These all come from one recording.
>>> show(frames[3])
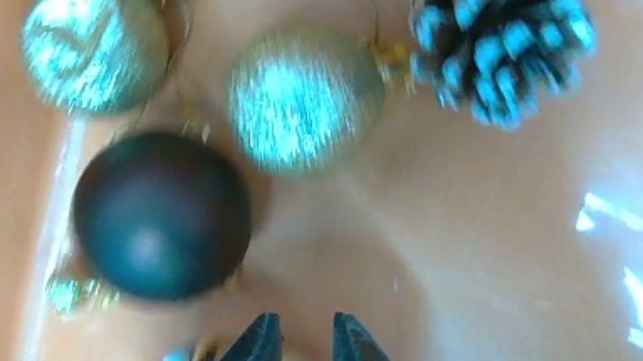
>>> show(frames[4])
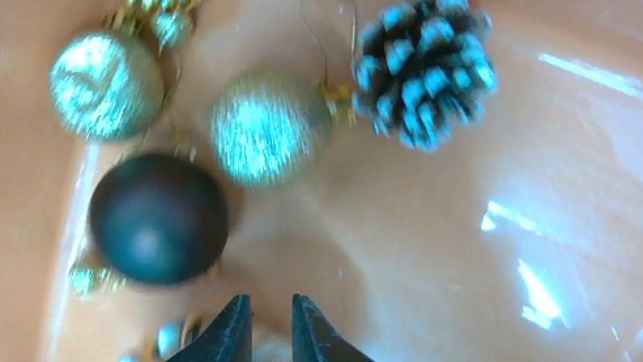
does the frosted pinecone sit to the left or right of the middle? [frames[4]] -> right
